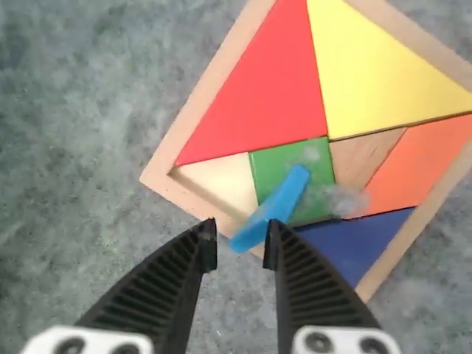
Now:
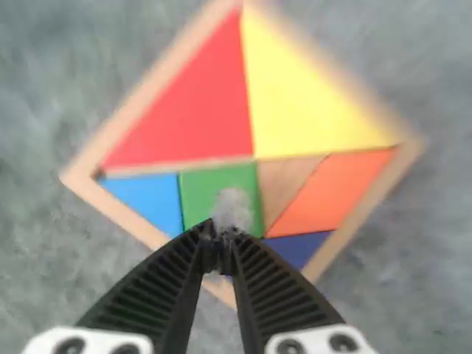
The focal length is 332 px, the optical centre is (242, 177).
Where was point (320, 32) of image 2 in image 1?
out of view
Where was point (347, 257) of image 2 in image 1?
[433, 232]
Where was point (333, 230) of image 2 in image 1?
[416, 206]
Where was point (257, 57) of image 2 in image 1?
[325, 30]
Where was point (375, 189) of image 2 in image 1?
[462, 157]
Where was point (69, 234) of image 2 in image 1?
[152, 232]
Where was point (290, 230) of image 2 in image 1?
[371, 209]
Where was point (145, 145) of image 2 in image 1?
[217, 137]
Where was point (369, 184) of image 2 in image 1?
[455, 153]
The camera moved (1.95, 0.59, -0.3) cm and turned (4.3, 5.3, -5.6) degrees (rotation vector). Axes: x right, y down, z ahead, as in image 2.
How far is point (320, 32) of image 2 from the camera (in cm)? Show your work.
Match in image 1: out of view, so can't triangulate
Depth ≈ 15.8 cm
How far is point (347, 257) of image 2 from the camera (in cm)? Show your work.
Match in image 1: (433, 232)
Lens distortion: small
With the camera's turn undone = (433, 232) rotated by (-4.3, -5.3, 5.6) degrees = (390, 271)
Disparity in x = 390 - 347 = 43 px
Pixels from centre = 390 - 242 = 148 px
Depth = (focal length · move right - pixels from centre · move ahead) / disparity = (332 · 1.95 - 148 · (-0.3)) / 43 = (647.4 - (-44.4)) / 43 = 691.8 / 43 = 16.1 cm
